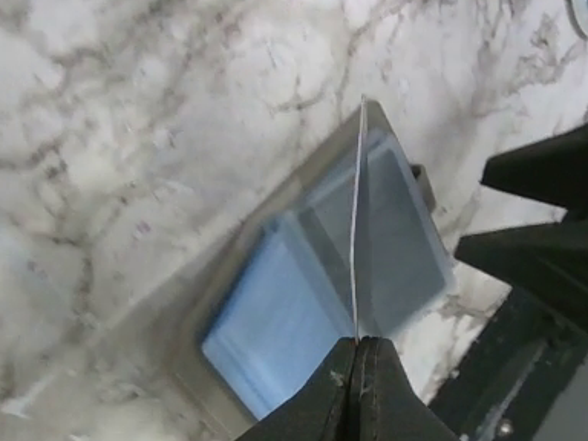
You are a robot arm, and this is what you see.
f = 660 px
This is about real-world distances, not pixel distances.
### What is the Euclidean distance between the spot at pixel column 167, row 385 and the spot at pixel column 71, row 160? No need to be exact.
roughly 0.09 metres

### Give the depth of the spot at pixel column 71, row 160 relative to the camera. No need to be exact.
roughly 0.23 metres

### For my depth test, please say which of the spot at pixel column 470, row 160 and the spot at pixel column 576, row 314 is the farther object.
the spot at pixel column 470, row 160

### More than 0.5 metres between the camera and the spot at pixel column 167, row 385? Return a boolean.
false

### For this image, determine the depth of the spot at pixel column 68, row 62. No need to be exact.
roughly 0.22 metres

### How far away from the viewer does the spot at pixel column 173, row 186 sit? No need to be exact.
roughly 0.25 metres

